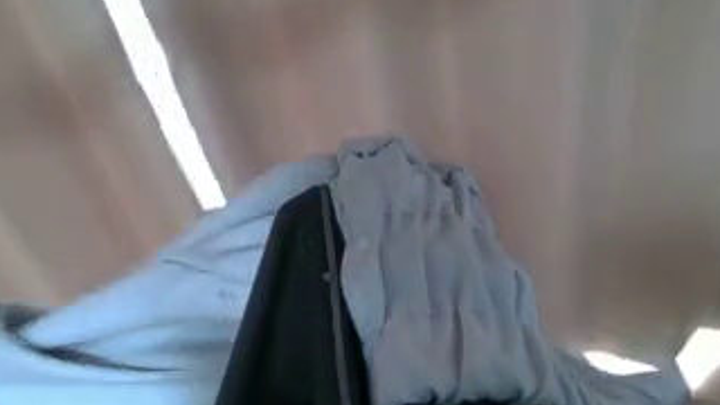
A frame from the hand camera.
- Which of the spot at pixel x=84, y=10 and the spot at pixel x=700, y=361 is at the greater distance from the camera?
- The spot at pixel x=700, y=361
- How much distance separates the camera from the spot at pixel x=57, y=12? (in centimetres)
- About 63.6 cm
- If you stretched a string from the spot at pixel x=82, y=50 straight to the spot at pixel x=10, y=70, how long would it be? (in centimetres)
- About 8.5 cm
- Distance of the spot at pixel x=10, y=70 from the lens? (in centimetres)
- About 68.5 cm
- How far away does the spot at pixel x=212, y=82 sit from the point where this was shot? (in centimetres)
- About 70.2 cm
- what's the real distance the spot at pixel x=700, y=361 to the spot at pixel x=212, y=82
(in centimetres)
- About 97.6 cm
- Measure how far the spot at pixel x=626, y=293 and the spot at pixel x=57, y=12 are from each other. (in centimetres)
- About 87.5 cm
